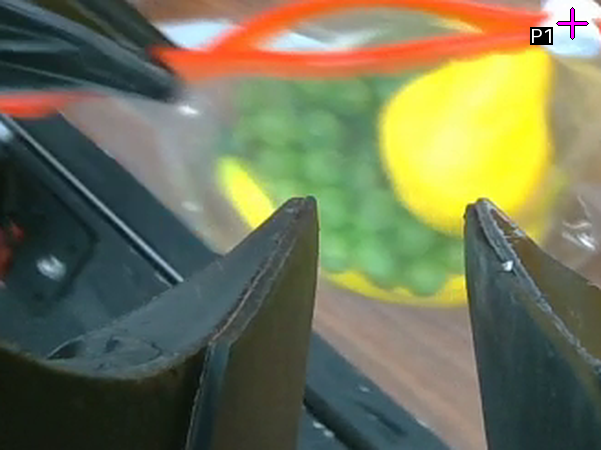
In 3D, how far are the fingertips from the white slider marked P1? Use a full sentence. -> Measured from the fingertips, the white slider marked P1 is 6.9 cm away.
